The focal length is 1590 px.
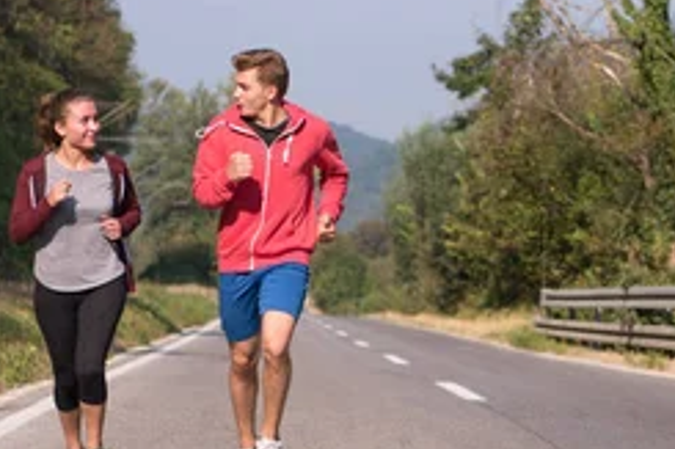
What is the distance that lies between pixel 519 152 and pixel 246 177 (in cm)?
3558

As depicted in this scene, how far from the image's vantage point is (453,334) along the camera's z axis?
38816mm

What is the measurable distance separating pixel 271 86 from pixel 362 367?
11.6m

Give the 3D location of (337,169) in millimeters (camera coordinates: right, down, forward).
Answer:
(2, -254, 7376)

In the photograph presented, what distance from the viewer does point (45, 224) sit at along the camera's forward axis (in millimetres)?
7397

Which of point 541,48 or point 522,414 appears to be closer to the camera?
point 522,414

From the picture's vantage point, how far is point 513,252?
155ft

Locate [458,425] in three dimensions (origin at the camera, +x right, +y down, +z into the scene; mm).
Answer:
(808, 1340, 10575)

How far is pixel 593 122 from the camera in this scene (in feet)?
114

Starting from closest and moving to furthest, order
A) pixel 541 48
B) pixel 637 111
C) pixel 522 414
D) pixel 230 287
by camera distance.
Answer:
pixel 230 287 → pixel 522 414 → pixel 637 111 → pixel 541 48

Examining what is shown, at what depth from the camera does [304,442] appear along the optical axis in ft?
31.4

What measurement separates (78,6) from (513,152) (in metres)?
22.8

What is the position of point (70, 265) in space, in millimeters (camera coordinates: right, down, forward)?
(-1213, 188, 7404)

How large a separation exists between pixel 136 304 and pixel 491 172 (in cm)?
1264

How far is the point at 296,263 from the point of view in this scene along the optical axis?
7.03 metres

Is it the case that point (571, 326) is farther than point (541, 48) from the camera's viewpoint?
No

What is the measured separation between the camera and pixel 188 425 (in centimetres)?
1062

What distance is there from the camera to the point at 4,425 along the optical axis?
10389 millimetres

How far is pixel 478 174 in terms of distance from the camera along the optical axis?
48898 mm

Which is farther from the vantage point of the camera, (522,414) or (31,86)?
(31,86)

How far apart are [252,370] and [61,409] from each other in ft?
3.04

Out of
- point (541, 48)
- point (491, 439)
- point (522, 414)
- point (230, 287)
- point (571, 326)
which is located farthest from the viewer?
point (541, 48)

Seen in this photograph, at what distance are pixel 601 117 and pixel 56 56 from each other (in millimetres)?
24467
